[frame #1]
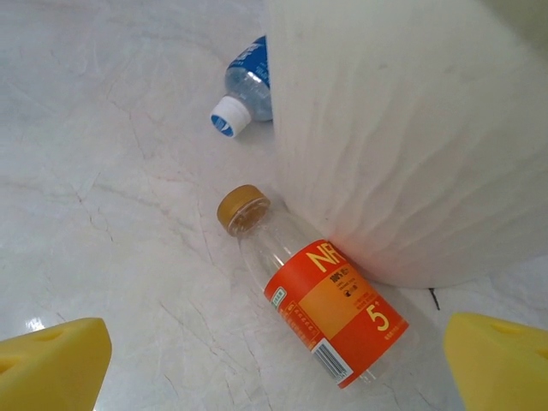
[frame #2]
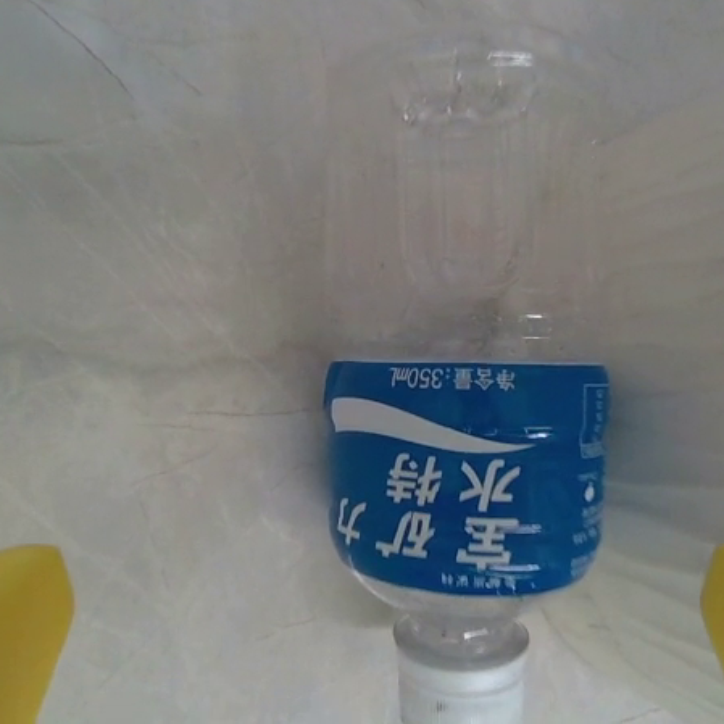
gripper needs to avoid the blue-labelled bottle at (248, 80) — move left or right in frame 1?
Right.
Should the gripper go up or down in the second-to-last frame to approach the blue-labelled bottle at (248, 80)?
Up.
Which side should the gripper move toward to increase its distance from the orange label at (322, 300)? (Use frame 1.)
Left.
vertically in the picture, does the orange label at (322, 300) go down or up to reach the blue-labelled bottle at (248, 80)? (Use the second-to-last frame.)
Up.
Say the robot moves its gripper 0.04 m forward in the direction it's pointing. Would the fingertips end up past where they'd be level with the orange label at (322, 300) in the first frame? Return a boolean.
False
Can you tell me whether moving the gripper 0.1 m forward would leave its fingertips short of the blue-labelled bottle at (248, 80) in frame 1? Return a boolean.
True
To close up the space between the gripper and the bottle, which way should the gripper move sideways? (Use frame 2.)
Right.
